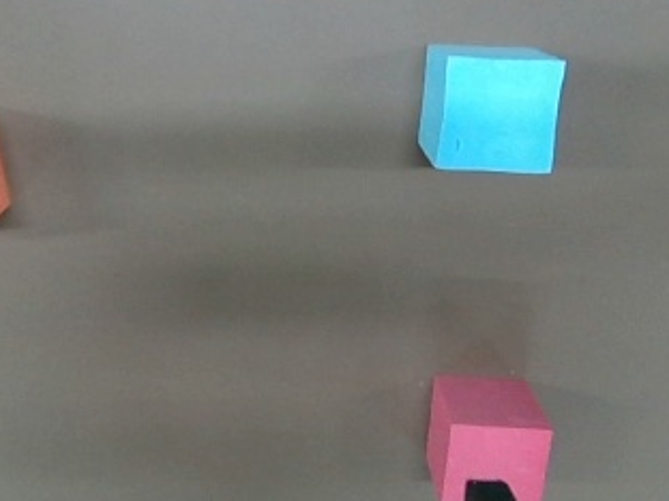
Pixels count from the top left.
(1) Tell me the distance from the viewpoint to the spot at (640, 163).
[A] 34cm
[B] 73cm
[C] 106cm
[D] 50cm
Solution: D
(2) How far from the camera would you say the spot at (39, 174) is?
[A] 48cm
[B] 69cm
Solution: A
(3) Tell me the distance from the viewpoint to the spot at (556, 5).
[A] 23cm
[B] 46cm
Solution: B
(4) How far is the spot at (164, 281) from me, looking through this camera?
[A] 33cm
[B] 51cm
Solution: B
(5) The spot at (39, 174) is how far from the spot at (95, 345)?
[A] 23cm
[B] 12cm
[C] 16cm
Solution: B
